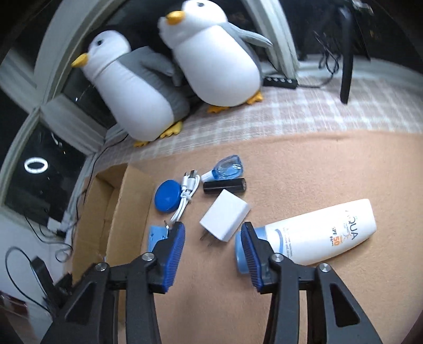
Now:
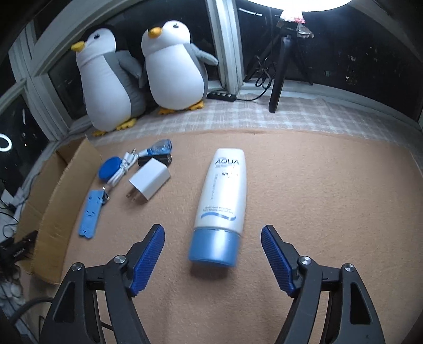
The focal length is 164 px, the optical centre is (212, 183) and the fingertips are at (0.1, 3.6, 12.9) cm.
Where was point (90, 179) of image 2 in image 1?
[145, 209]
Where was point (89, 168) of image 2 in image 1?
[141, 198]
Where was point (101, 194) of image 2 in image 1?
[164, 232]
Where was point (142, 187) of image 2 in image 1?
[220, 233]
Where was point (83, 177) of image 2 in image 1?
[138, 210]
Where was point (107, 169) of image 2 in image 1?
[164, 198]
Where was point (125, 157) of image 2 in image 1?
[184, 182]
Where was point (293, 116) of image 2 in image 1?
[367, 107]
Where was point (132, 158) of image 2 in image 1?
[193, 183]
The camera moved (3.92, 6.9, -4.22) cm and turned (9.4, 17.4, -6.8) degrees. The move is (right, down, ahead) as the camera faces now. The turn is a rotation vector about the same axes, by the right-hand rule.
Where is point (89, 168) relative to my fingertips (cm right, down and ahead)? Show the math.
In image 1: (141, 198)
Lens distortion: too large to triangulate
Estimated depth ≈ 23.0 cm
Right of the camera ≈ -22.0 cm
Down from the camera ≈ -2.8 cm
From the fingertips = (right, down, depth) - fingertips = (-22.0, -2.8, 23.0) - (0.1, 3.6, 12.9) = (-22.1, -6.4, 10.1) cm
Between the fingers? no
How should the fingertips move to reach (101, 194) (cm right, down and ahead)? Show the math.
In image 1: (164, 232)
Lens distortion: significant, but it mostly cancels in the depth
With the camera's turn undone = (164, 232) rotated by (-9.4, -17.4, 6.8) degrees = (87, 263)
Disparity in y = 263 - 194 = 69 px
Pixels from centre = 263 - 183 = 80 px
Depth = (focal length · move down - pixels from centre · move ahead) / disparity = (164 · 6.9 - 80 · (-4.22)) / 69 = (1131.6 - (-337.6)) / 69 = 1469.2 / 69 = 21.3 cm
Right of the camera ≈ -17.4 cm
Down from the camera ≈ 1.6 cm
From the fingertips = (right, down, depth) - fingertips = (-17.4, 1.6, 21.3) - (0.1, 3.6, 12.9) = (-17.5, -2.0, 8.4) cm
Between the fingers? no
